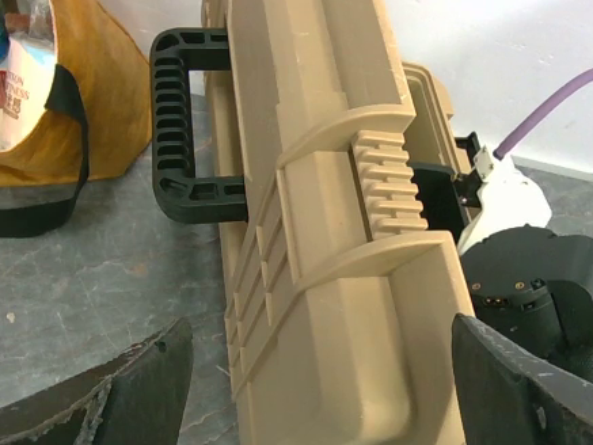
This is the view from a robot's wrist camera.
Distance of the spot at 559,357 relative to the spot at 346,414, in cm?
15.0 cm
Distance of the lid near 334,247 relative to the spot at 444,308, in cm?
4.6 cm
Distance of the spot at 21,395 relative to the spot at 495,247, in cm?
43.6 cm
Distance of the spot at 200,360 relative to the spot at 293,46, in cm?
39.5 cm
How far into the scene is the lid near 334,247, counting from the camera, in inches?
7.5 in
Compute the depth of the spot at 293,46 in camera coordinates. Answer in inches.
9.6 in
